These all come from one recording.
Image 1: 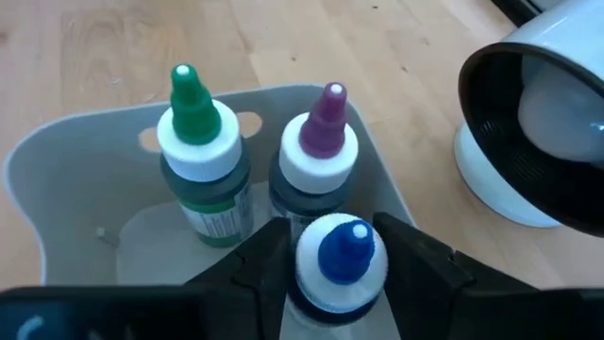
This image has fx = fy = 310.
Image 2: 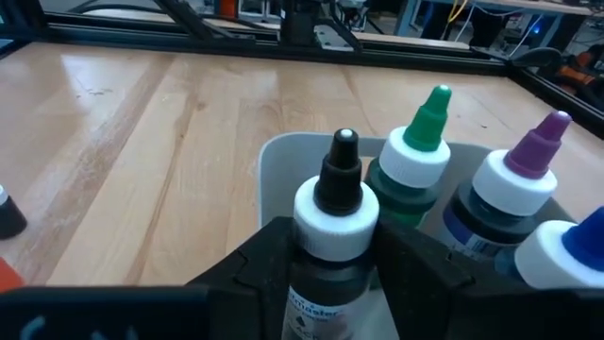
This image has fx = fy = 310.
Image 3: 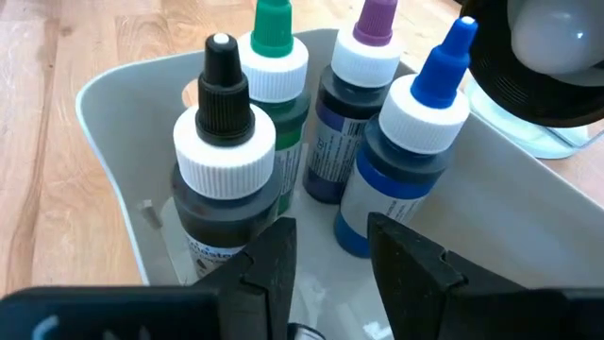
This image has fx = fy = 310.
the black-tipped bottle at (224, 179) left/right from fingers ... 3.2 cm left
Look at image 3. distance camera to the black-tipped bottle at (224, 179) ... 8.3 cm
